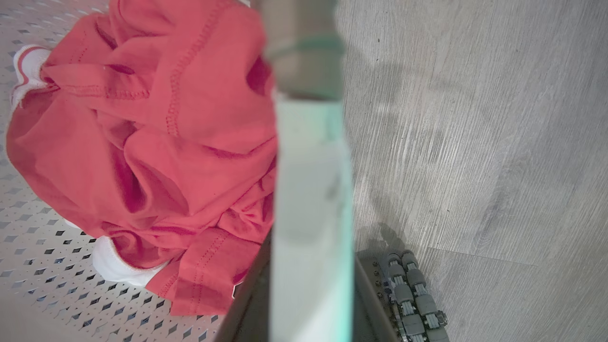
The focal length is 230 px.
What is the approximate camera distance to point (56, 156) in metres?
0.142

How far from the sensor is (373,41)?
1.093 ft

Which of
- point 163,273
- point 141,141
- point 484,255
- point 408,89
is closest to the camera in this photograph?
point 141,141

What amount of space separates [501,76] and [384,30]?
0.573 ft

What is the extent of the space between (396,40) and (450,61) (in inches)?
3.17

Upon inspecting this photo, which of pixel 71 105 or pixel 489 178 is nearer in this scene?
pixel 71 105

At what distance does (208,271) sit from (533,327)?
56.6cm

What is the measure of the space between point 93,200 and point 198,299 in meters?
0.094

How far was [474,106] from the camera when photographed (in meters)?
0.324

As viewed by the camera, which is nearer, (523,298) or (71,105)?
(71,105)

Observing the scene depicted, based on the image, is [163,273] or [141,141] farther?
[163,273]

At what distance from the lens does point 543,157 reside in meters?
0.320

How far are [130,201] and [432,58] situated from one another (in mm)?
384

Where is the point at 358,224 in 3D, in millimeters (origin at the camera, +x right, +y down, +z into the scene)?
(96, 92, 393)

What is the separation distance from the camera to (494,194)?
347 mm

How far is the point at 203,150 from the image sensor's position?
0.130 metres

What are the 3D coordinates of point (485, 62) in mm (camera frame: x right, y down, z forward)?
(254, -148, 311)

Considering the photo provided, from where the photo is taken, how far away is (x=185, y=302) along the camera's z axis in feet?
0.522

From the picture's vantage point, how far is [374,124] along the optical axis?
357 millimetres

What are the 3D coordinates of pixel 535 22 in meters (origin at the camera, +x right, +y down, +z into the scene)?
(0.315, -0.199, 0.290)

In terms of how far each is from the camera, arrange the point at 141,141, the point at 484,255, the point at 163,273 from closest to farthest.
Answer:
the point at 141,141 → the point at 163,273 → the point at 484,255

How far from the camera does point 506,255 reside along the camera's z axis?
1.192 feet

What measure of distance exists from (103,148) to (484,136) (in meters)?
0.429
